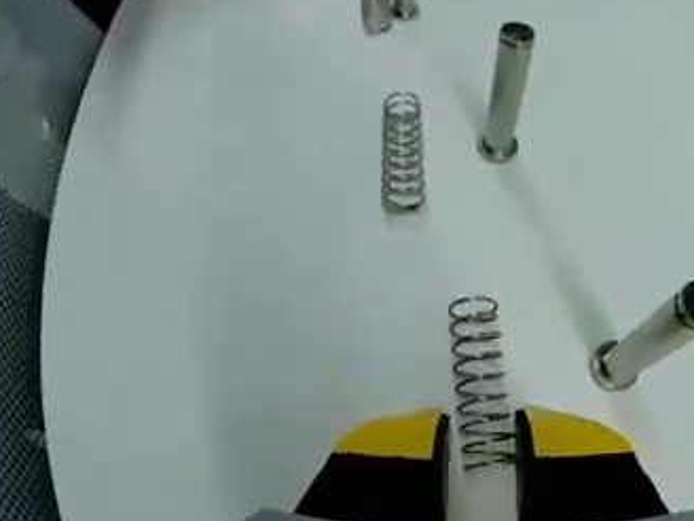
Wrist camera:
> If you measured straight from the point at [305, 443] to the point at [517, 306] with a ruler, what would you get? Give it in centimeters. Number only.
8.0
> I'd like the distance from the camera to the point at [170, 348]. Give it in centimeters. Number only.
15.1
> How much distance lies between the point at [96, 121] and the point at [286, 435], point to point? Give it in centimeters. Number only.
20.3
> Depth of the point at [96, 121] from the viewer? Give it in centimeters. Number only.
22.2
